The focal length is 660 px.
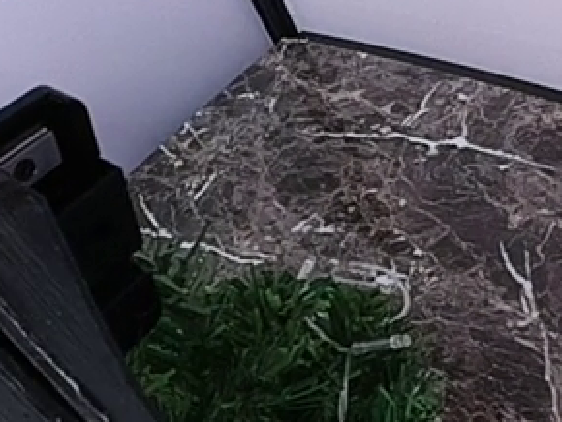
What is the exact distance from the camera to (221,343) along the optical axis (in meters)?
0.208

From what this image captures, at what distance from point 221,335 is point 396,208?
15.21 inches

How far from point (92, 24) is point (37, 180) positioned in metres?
0.670

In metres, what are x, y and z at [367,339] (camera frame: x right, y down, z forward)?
(0.030, 0.045, 0.227)

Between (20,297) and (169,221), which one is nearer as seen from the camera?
(20,297)

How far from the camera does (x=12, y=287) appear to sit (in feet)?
0.353

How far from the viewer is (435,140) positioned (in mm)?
617

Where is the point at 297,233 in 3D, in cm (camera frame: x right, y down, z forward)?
(1.5, 2.0, 60.5)

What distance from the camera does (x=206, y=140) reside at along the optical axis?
78.0 cm

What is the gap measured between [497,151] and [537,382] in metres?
0.233

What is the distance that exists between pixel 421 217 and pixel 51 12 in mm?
481

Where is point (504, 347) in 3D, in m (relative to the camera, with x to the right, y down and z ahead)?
(0.157, 0.095, 0.441)

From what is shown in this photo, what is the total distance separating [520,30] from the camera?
0.604 m

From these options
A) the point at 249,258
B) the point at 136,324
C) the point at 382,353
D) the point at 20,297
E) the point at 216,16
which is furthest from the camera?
the point at 216,16

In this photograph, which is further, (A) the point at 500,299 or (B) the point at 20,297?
(A) the point at 500,299

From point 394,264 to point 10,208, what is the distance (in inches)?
17.49

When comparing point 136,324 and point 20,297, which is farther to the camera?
point 136,324

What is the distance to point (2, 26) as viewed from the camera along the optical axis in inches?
27.10

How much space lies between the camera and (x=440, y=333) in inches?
18.53

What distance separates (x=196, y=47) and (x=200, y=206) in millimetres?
270

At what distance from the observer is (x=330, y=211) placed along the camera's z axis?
609mm

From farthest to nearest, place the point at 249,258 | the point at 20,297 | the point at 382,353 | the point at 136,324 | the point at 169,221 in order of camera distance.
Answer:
the point at 169,221, the point at 249,258, the point at 382,353, the point at 136,324, the point at 20,297

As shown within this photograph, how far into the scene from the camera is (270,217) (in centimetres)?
63.7
